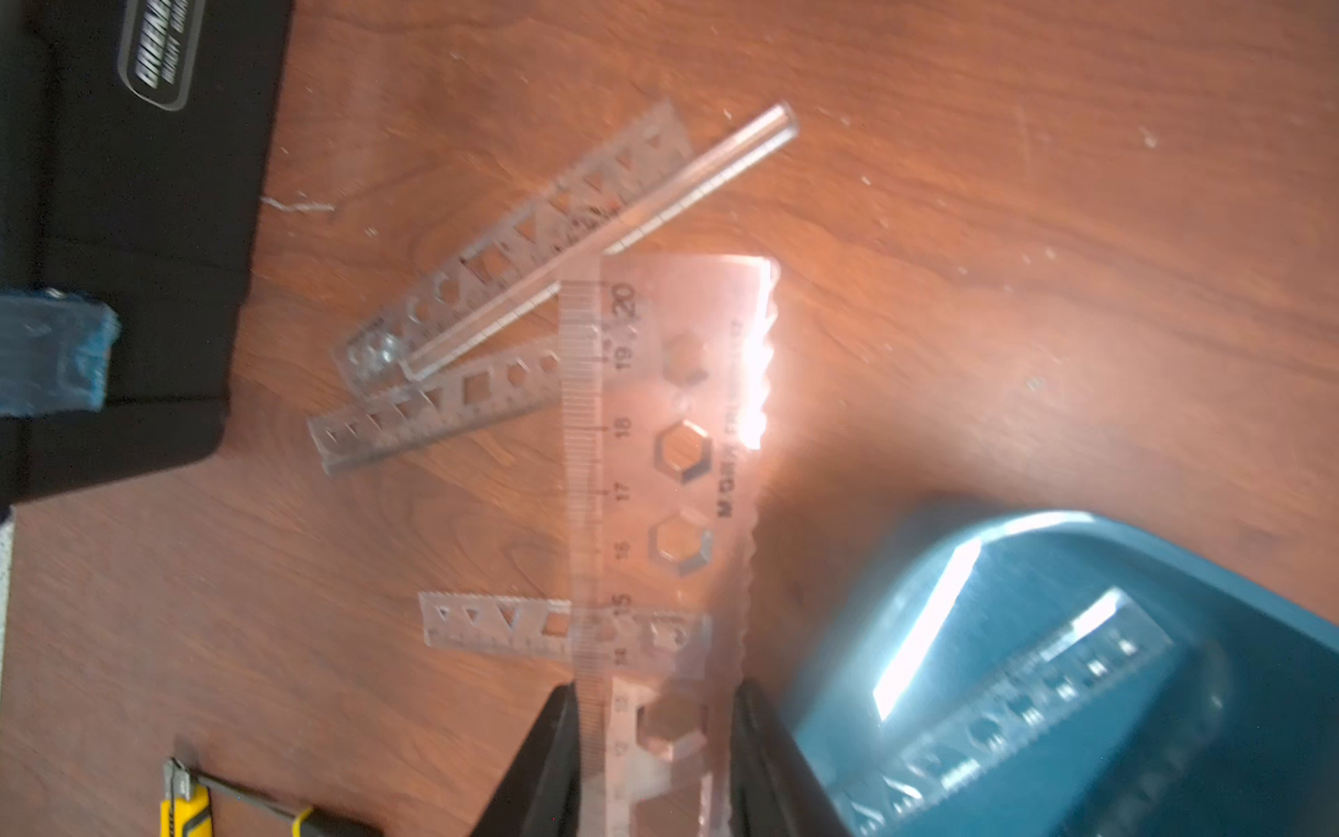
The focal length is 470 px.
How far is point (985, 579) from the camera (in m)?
0.203
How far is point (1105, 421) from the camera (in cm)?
18.7
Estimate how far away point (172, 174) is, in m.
0.221
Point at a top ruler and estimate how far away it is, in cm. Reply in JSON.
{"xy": [639, 178], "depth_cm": 21.6}
